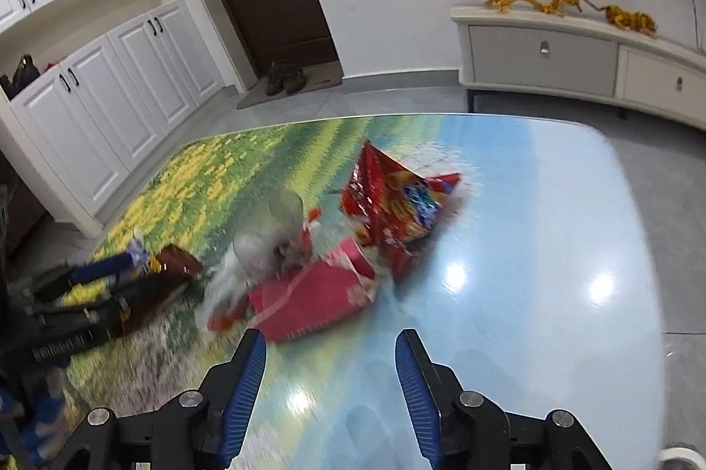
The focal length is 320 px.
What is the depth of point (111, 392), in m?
0.201
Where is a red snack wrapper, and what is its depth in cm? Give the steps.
Pixel: (396, 206)
Endpoints: (348, 181), (432, 229)
Size in pixels = sqrt((432 - 348)^2 + (229 - 181)^2) = 97 px
True size ≈ 6.1 cm
Distance = focal length * true size / size in pixels = 320 * 6.1 / 97 = 20.1 cm
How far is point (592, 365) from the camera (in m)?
0.118
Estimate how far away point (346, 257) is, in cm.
16.3
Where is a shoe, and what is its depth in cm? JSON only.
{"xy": [277, 71], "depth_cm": 180.0}
